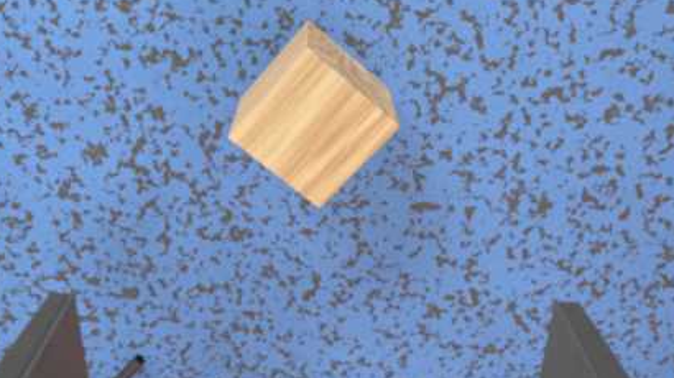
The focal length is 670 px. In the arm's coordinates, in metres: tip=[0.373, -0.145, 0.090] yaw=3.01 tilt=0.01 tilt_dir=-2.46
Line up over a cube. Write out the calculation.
Cube: at (314, 115)
Going straight down, the gripper lands at: (315, 122)
Gap right in the image ≈ 0.000 m
Gap up in the image ≈ 0.002 m
Image right, in the arm's axes = (cos(yaw), sin(yaw)) = (cos(3.01), sin(3.01)) = (-0.991, 0.131)
Image up, in the arm's axes = (-sin(yaw), cos(yaw)) = (-0.131, -0.991)
Move = gap right · image right + gap up · image up = 0.000 · (-0.991, 0.131) + 0.002 · (-0.131, -0.991) = (0.000, -0.002) m
Goal = tip + move = (0.373, -0.145) + (0.000, -0.002) = (0.373, -0.147) m
Length of the move = √(0.000² + (-0.002)²) = 0.002 m
Lined up already (within 0.02 m)? 0.002 < 0.02, so yes
